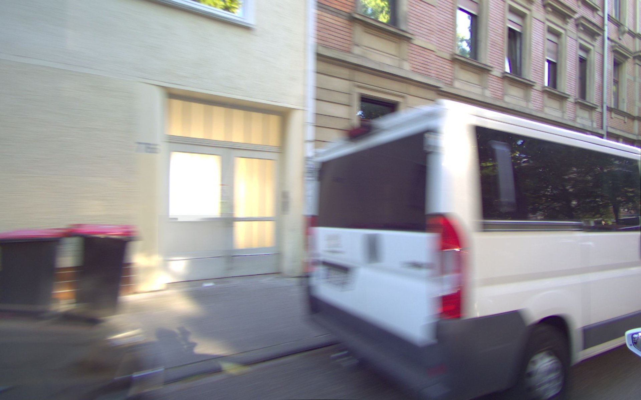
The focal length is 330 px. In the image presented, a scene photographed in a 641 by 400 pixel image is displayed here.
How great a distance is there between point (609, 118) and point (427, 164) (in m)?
16.6

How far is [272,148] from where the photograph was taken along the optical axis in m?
6.41

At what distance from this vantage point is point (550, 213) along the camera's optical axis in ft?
7.83

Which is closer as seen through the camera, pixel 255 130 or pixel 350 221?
pixel 350 221

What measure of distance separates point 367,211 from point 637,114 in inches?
734

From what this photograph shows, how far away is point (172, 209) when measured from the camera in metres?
5.56

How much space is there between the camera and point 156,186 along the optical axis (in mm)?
5058

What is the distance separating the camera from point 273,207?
6.47 metres

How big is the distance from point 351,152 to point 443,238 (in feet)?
3.92

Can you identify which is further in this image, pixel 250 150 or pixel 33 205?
pixel 250 150

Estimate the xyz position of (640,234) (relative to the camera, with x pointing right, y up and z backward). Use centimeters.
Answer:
(297, -29, -307)

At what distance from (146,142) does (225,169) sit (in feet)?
4.46

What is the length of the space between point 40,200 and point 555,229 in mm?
5773

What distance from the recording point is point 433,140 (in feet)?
6.66

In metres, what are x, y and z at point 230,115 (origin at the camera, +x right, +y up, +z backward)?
(-2.02, 1.82, -7.15)

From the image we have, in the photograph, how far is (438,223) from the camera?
206 cm

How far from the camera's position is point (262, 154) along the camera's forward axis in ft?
20.7

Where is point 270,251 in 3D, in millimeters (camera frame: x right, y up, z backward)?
(-1033, -930, -6424)

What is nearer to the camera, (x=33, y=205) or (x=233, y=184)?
(x=33, y=205)

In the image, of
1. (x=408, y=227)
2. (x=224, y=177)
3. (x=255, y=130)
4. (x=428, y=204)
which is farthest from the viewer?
(x=255, y=130)

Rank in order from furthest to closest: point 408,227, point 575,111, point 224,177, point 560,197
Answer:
point 575,111 → point 224,177 → point 560,197 → point 408,227

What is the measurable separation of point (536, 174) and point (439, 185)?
937 millimetres

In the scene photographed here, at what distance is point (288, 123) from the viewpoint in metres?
6.15
